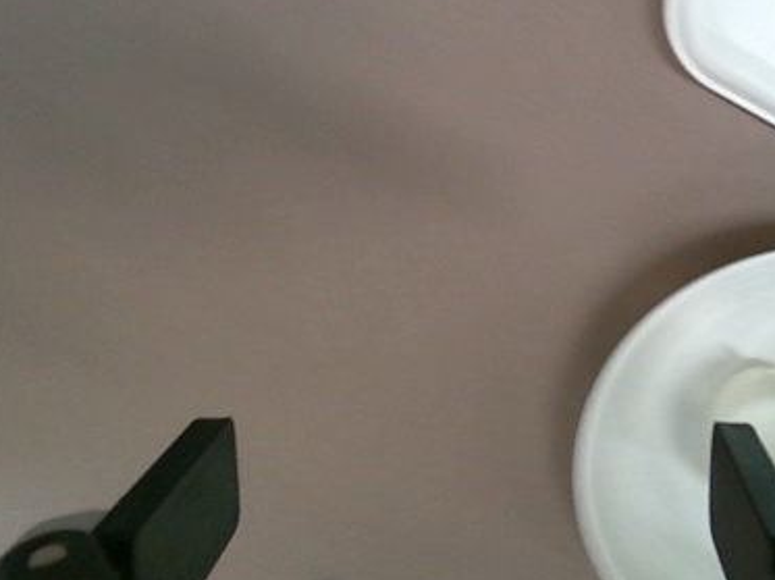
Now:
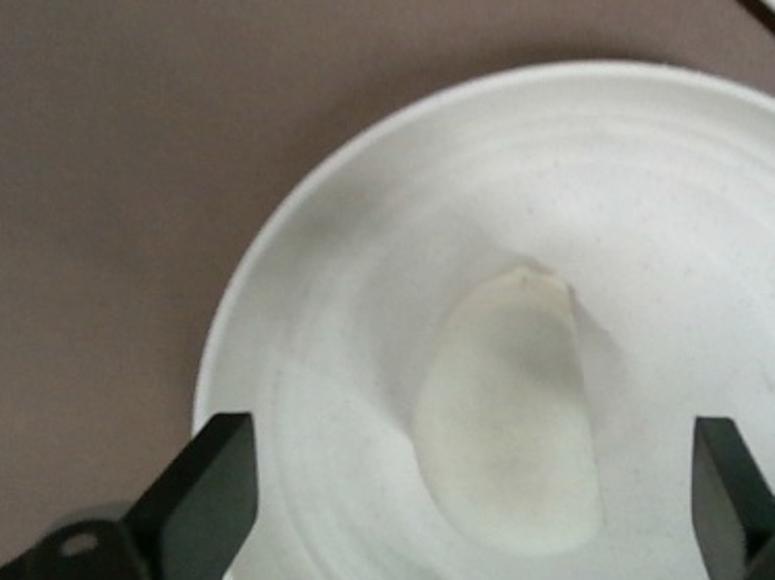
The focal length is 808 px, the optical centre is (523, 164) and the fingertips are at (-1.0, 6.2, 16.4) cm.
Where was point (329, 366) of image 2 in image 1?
[642, 442]
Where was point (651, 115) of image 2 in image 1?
out of view
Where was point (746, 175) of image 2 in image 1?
out of view
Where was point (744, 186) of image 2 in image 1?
out of view
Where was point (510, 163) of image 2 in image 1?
[735, 303]
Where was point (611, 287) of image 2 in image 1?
out of view
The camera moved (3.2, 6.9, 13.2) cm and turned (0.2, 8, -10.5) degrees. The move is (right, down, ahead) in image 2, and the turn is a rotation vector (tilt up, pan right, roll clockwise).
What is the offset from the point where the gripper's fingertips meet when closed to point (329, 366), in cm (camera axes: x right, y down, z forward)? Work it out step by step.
Same point in image 1: (642, 442)
Lens distortion: small
With the camera's turn undone = (642, 442) rotated by (-0.2, -8, 10.5) degrees = (477, 450)
Shift in x = 477 - 329 = 148 px
Pixels from centre = 477 - 523 = -46 px
Depth = (focal length * move right - pixels from centre * move ahead) / shift = (808 * 3.2 - (-46) * 13.2) / 148 = (2585.6 - (-607.2)) / 148 = 3192.8 / 148 = 21.6 cm
Right of the camera = (x - centre x) * depth / focal length = (329 - 523) * 21.6 / 808 = -5.2 cm
Down from the camera = (y - centre y) * depth / focal length = (366 - 164) * 21.6 / 808 = 5.4 cm
Offset = (right, down, depth) - fingertips = (-5.2, 5.4, 21.6) - (-1.0, 6.2, 16.4) = (-4.2, -0.8, 5.2) cm
If I closed now, would that point be between the fingertips? no
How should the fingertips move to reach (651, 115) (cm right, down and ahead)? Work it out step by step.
Same point in image 1: out of view, so can't triangulate
Depth: about 19.4 cm
Right of the camera = (x - centre x) * depth / focal length = (651 - 523) * 19.4 / 808 = 3.1 cm
Down from the camera = (y - centre y) * depth / focal length = (115 - 164) * 19.4 / 808 = -1.2 cm
Offset = (right, down, depth) - fingertips = (3.1, -1.2, 19.4) - (-1.0, 6.2, 16.4) = (4.1, -7.4, 3.0) cm
If I closed now, would that point be between the fingertips? no
